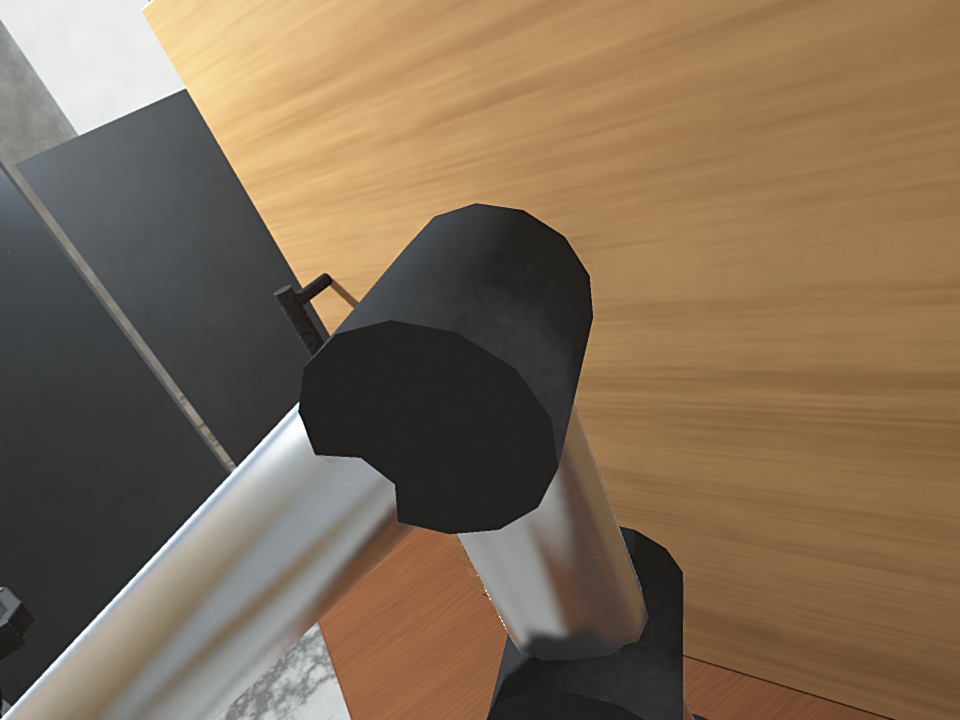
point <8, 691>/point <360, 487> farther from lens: point <8, 691>
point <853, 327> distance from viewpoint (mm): 228
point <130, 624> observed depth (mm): 207
